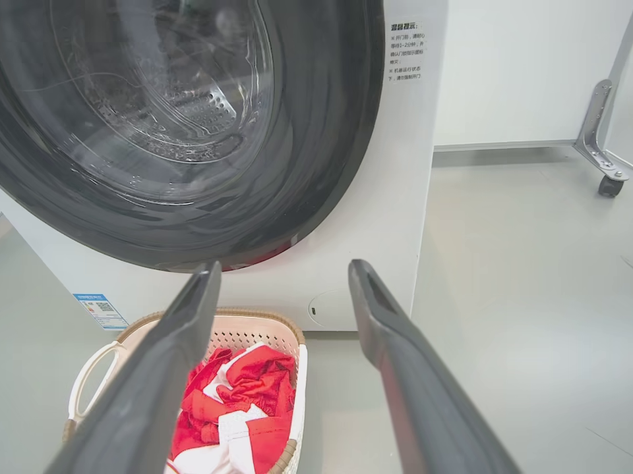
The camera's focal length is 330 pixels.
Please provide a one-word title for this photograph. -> Laundry
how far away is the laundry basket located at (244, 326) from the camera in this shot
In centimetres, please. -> From the viewpoint of this photo, the laundry basket located at (244, 326) is 47.1 cm away.
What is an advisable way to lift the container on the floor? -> Grasp it by its handle
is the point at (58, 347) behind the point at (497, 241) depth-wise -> no
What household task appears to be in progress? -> Doing the laundry
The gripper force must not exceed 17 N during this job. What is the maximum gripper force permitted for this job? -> 17 N
